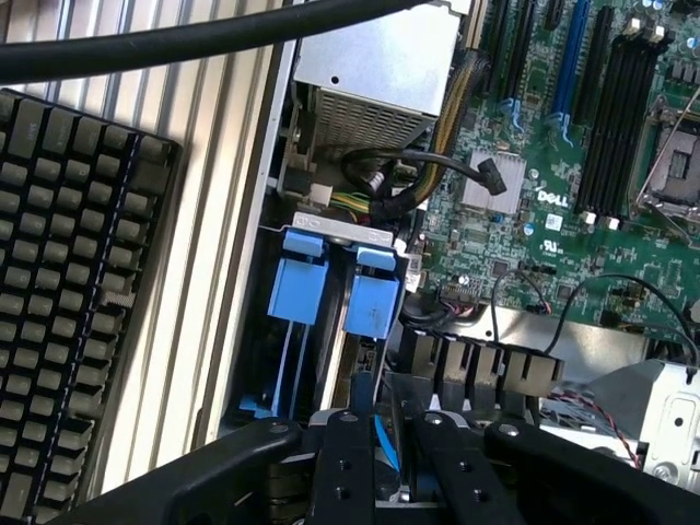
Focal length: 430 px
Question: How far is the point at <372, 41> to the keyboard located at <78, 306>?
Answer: 258 millimetres

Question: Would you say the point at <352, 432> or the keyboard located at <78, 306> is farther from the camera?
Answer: The keyboard located at <78, 306>

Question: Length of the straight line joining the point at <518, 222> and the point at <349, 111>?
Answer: 204 millimetres

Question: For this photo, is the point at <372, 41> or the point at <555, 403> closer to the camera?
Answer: The point at <372, 41>

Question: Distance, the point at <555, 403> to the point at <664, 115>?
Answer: 248 millimetres

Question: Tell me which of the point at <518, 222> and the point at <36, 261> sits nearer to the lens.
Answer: The point at <36, 261>

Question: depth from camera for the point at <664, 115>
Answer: 346 millimetres

